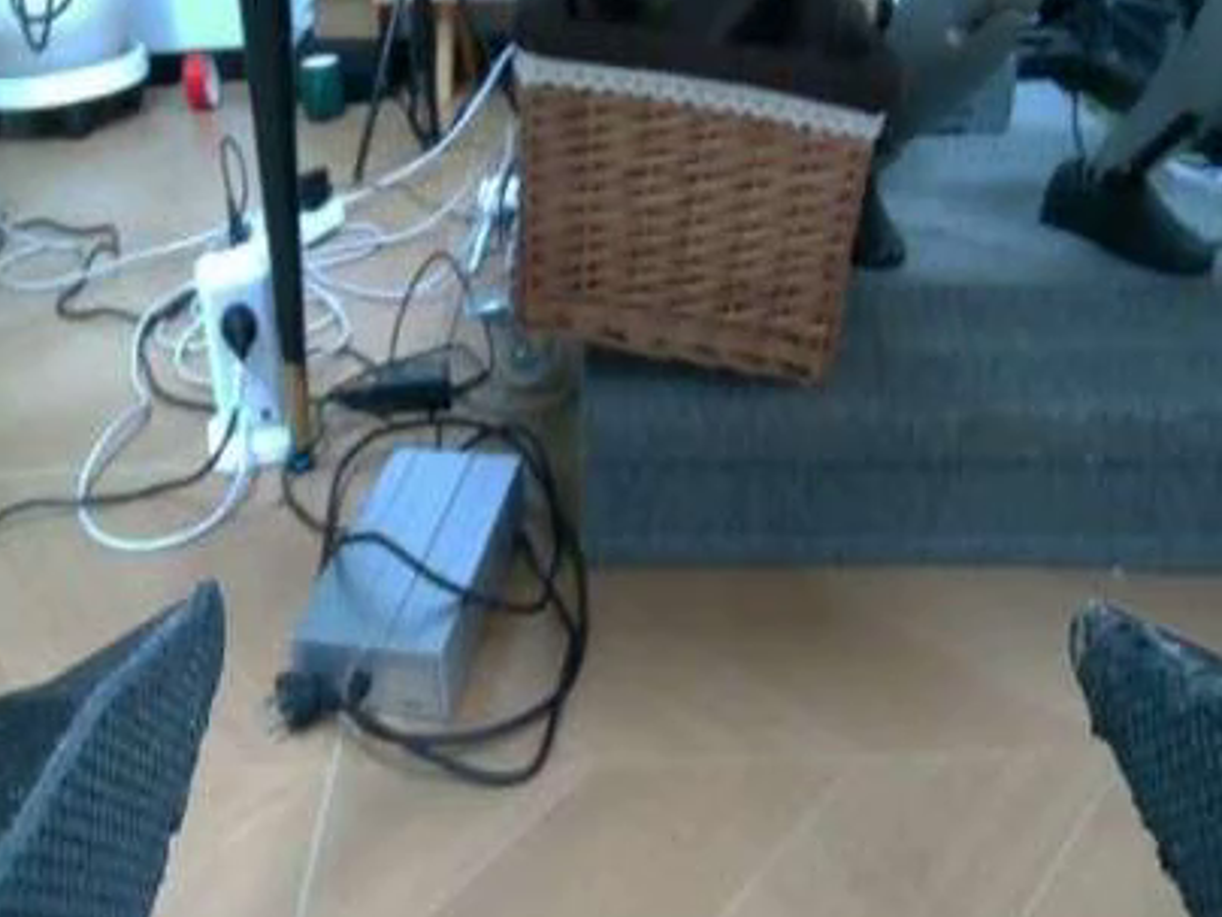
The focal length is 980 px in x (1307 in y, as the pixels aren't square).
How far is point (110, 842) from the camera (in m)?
0.094
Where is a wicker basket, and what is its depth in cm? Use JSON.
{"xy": [688, 204], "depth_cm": 83.9}
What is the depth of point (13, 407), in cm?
122.4
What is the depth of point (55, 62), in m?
2.091
